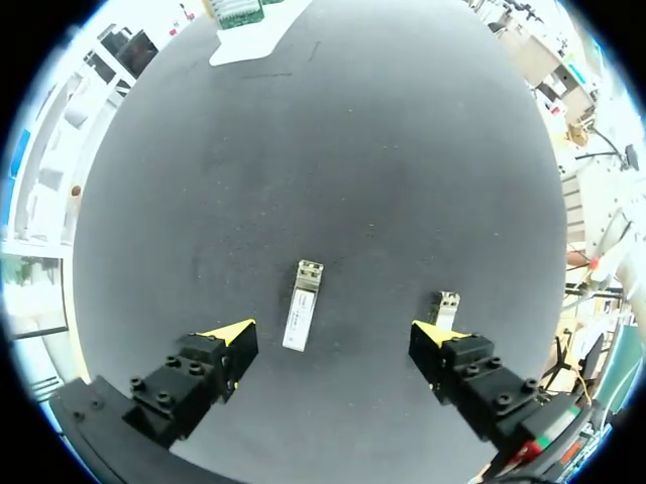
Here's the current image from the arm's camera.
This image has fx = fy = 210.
camera to the surface at column 243, row 341 longer than camera to the surface at column 250, row 118? -> no
What distance is the surface at column 249, row 372 from the camera at? Tell me briefly. -> Roughly 12.7cm from the viewpoint.
What's the z-distance of the surface at column 402, row 402 from the camera? Tell me briefly. -> 12.5cm or so.
